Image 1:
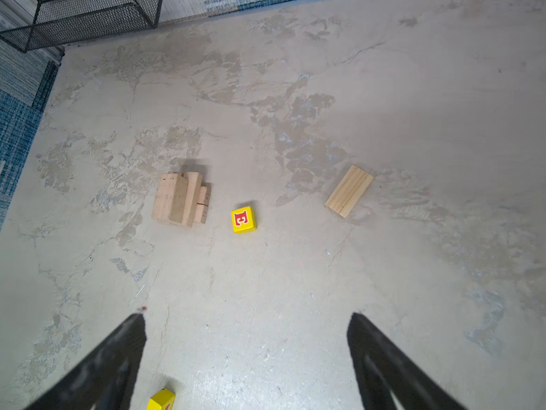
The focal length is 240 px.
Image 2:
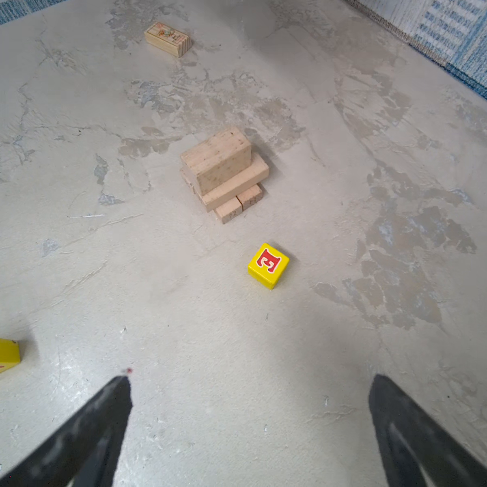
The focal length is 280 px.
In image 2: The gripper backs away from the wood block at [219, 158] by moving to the right.
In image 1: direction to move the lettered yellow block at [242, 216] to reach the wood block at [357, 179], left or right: right
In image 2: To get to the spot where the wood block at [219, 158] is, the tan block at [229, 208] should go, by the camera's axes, 7 mm left, 39 mm up and 32 mm back.
